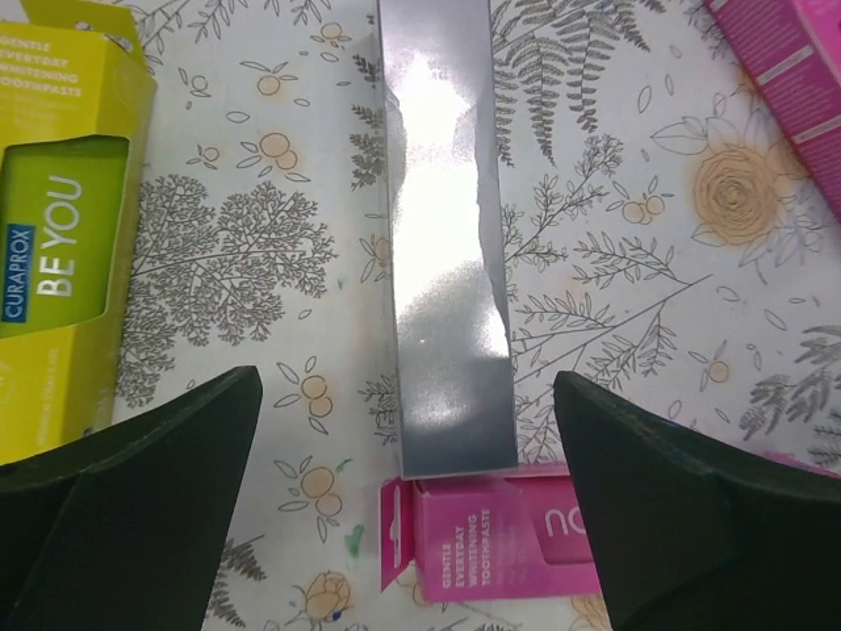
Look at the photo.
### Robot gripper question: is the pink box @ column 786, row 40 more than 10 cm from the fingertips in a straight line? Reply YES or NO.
YES

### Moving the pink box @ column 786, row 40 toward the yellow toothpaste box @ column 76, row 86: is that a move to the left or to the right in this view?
left

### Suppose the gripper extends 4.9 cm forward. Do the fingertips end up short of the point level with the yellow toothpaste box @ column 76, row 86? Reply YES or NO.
YES

